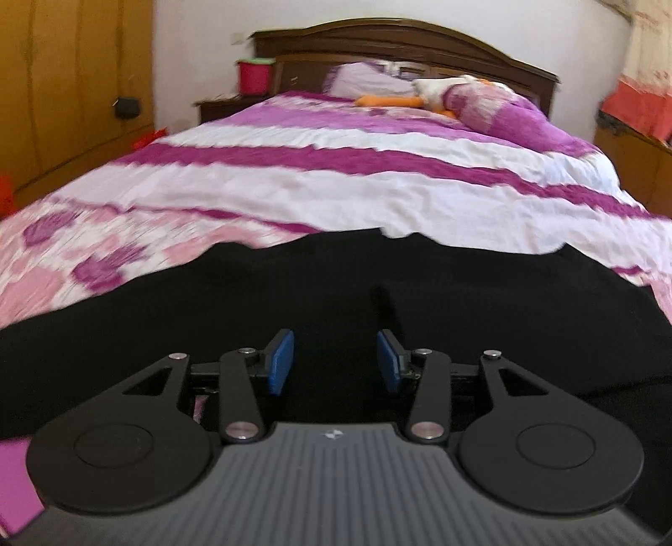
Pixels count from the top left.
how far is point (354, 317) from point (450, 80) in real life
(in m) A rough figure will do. 1.47 metres
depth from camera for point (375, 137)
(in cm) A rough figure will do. 74 centimetres.
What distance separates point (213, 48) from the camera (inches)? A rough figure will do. Somewhere near 70 inches.
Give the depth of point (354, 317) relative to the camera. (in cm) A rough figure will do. It's about 23 centimetres away.
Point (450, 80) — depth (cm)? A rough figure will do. It's roughly 124 centimetres from the lens.
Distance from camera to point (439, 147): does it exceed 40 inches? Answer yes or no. no
